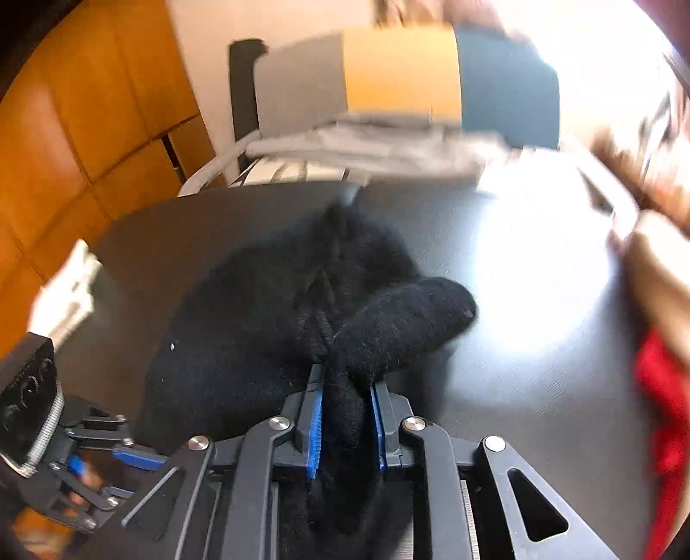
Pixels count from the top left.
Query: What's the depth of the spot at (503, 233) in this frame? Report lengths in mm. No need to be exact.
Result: That's 287 millimeters.
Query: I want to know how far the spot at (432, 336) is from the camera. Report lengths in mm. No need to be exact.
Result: The spot at (432, 336) sits about 112 millimeters away.
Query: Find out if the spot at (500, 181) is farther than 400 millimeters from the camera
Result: Yes.
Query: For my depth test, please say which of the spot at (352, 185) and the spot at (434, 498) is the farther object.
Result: It's the spot at (352, 185).
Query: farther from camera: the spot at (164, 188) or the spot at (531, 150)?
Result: The more distant is the spot at (164, 188).
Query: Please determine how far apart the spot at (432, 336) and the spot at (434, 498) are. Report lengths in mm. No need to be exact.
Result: I get 74 millimeters.
